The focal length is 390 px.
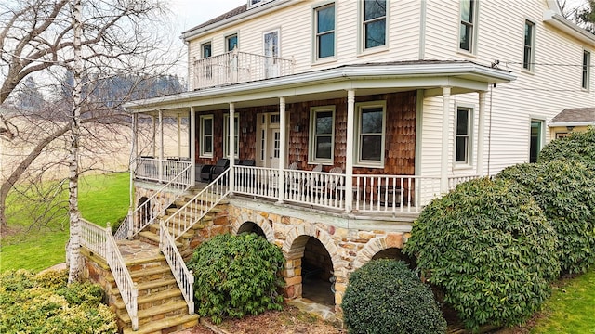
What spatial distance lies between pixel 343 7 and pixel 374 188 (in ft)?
17.0

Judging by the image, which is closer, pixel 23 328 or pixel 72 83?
pixel 23 328

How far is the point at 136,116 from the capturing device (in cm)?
1475

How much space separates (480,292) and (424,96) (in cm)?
489

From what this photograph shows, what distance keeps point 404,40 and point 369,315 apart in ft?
21.5

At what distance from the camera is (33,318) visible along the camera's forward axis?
754cm

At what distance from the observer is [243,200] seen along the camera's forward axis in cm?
1068

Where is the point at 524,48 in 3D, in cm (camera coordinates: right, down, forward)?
(764, -398, 1305)

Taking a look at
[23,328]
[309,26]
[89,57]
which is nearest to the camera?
[23,328]

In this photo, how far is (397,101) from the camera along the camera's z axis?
977 centimetres

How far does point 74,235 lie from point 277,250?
4964 millimetres

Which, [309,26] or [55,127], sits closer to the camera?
[55,127]

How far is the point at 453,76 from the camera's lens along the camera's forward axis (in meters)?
7.77

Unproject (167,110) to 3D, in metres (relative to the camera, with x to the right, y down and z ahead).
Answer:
(-5.00, -2.17, 14.96)

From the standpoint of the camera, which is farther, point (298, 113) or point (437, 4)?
point (298, 113)

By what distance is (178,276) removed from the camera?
895cm

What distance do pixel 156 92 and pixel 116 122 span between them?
1.79 m

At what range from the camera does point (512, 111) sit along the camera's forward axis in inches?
494

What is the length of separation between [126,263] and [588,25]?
3081cm

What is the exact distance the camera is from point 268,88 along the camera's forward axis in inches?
377

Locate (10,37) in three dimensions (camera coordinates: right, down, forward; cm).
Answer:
(-687, -311, 930)

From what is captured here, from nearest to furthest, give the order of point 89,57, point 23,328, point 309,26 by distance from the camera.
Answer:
1. point 23,328
2. point 89,57
3. point 309,26

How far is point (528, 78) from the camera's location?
43.2ft
